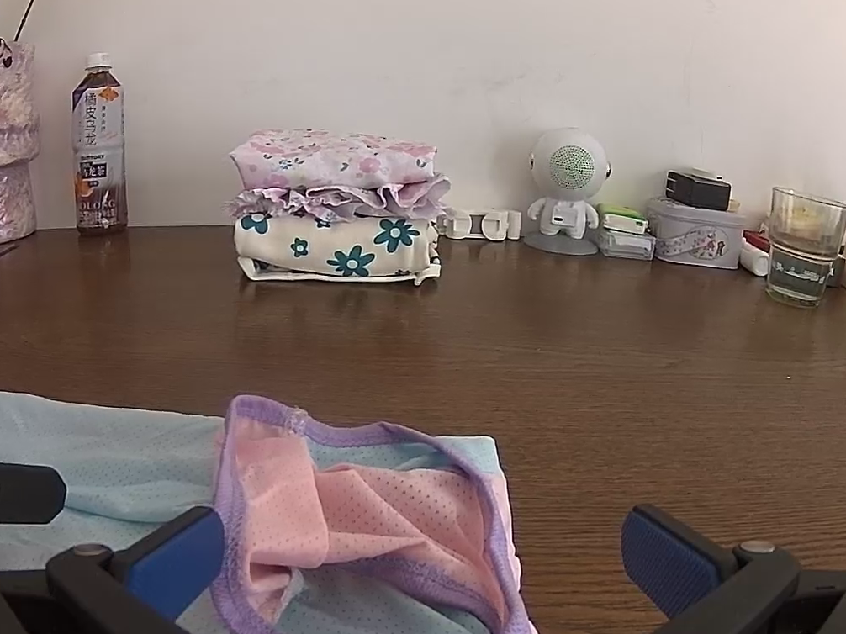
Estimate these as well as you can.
Q1. Toward which side of the frame must the garment seen at (296, 246) be moved to get to the bottle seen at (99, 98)? Say left or right.
A1. left

Q2. Is the bottle down or up from the garment seen at (296, 246), going by the image?
A2. up

Q3. Would the garment seen at (296, 246) be narrow enough to fit between fingers spread 110 mm apart?
A3. yes

